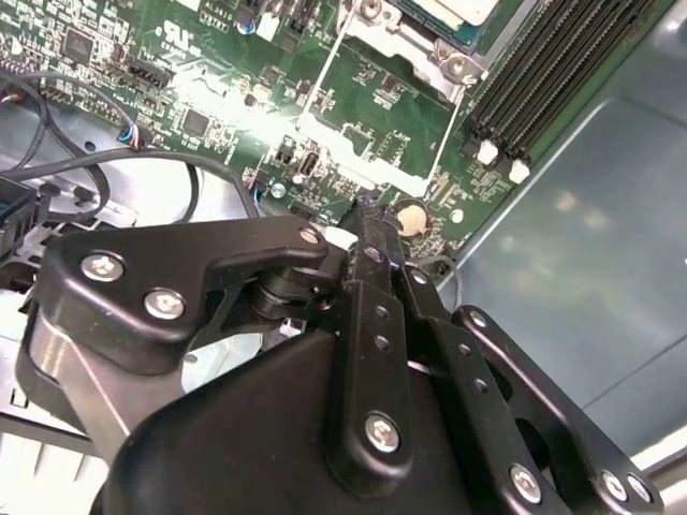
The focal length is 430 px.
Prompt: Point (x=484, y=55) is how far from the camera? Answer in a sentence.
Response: Point (x=484, y=55) is at a depth of 0.193 meters.

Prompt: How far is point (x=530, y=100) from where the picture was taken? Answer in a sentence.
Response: Point (x=530, y=100) sits 0.203 meters from the camera.

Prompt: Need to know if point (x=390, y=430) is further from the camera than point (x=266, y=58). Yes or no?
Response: No.

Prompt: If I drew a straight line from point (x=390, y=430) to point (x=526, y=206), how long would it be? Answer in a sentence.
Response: The Euclidean distance from point (x=390, y=430) to point (x=526, y=206) measures 0.188 meters.

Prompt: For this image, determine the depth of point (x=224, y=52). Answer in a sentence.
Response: The distance between the lens and point (x=224, y=52) is 0.193 meters.

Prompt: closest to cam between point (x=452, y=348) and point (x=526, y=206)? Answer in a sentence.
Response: Between point (x=452, y=348) and point (x=526, y=206), the one that comes first in depth is point (x=452, y=348).

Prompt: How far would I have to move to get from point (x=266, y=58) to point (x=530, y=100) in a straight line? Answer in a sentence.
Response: Going straight from point (x=266, y=58) to point (x=530, y=100) covers 0.127 meters.

